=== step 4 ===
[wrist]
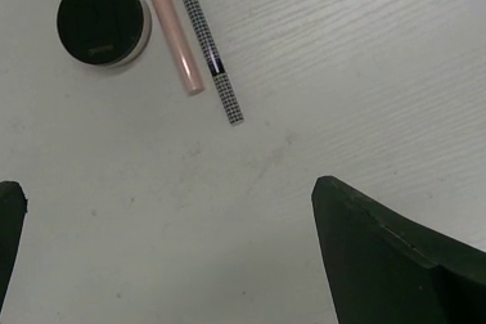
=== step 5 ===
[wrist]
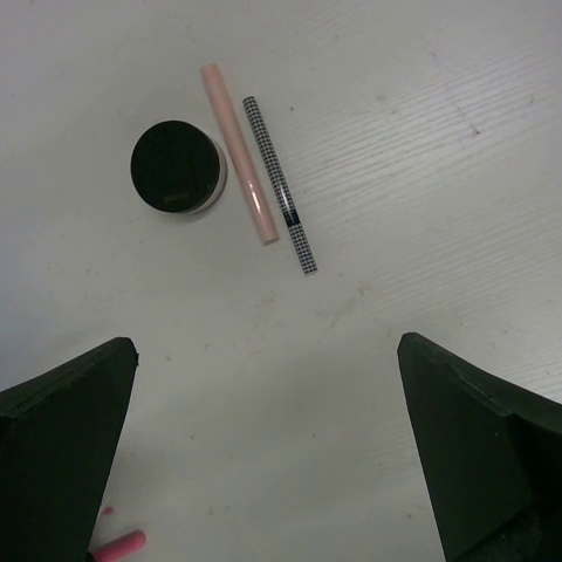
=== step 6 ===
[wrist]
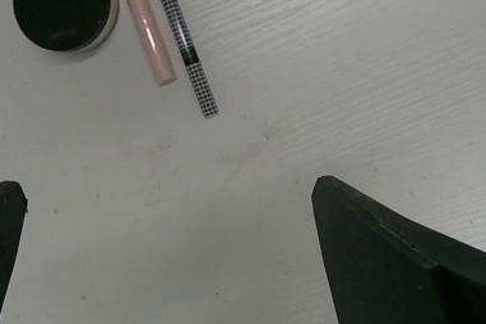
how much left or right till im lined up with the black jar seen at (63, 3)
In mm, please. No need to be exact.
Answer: Left 69 millimeters.
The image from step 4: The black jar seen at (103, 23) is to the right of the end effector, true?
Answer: No.
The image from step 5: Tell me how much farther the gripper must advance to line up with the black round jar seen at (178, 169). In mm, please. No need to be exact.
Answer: 179 millimeters.
